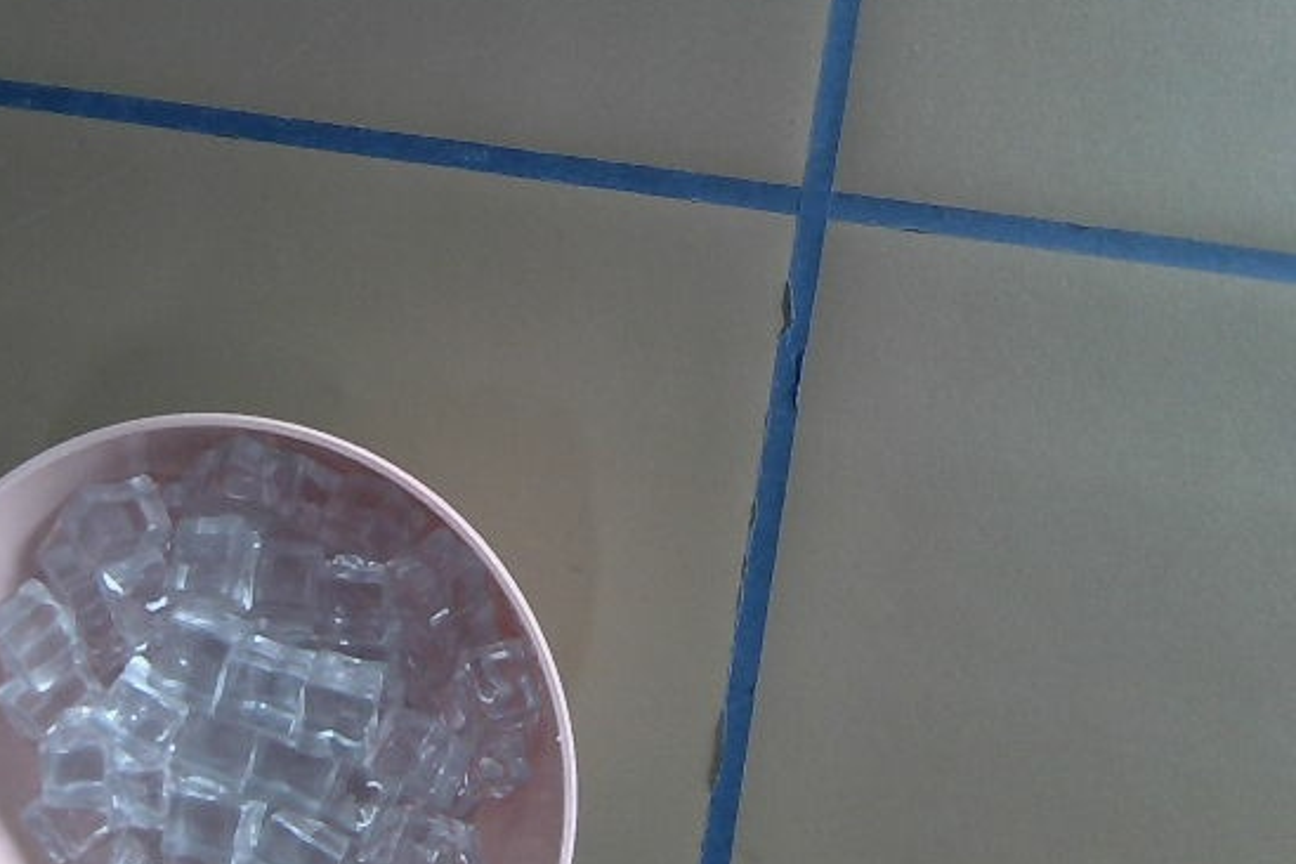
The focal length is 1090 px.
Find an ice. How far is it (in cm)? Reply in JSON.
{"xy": [265, 673], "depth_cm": 32.9}
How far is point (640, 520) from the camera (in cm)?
38.6
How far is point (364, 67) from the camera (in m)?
0.396
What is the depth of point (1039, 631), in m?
0.376
